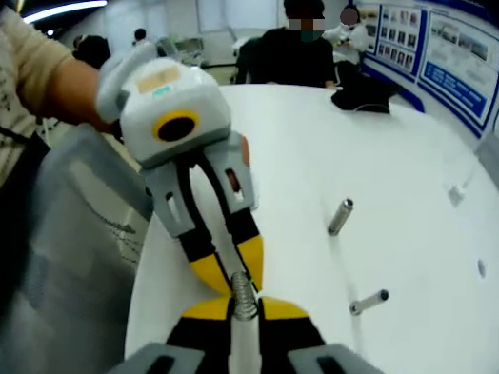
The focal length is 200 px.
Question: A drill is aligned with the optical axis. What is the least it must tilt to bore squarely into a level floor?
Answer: 44°

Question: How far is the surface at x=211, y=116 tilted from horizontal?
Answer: 64°

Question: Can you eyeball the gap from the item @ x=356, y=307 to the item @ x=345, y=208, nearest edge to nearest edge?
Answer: 3 inches

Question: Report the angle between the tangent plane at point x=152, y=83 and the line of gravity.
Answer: 65°

